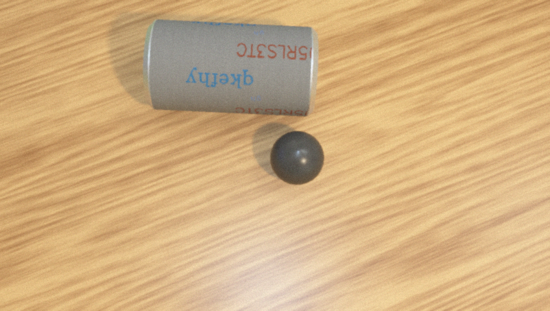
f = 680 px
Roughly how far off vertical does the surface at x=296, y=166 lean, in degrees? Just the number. 55
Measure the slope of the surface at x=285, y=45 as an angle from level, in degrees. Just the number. 7
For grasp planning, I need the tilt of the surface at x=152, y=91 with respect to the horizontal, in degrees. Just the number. 59
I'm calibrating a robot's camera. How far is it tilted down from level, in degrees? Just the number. 72
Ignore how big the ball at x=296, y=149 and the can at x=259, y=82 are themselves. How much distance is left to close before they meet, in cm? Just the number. 1.2
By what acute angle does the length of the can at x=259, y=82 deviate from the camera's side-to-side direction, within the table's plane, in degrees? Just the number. 2
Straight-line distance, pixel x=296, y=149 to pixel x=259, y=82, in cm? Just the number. 5.4
